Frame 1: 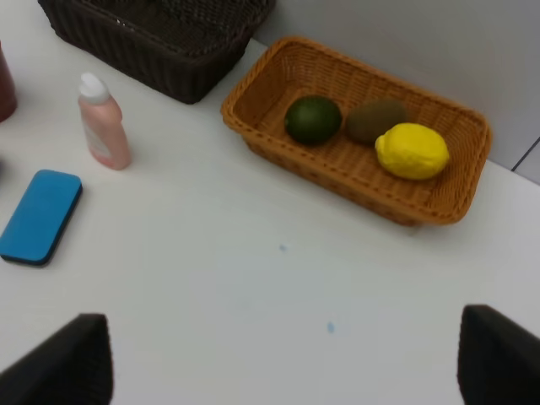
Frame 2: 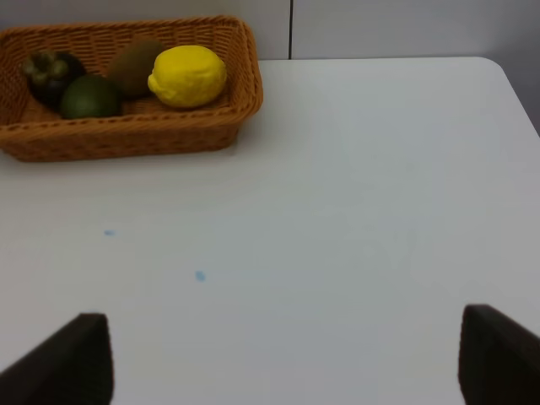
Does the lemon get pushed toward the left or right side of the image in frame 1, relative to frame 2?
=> right
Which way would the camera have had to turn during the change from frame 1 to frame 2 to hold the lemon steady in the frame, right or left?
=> left
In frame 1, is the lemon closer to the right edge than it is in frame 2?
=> yes
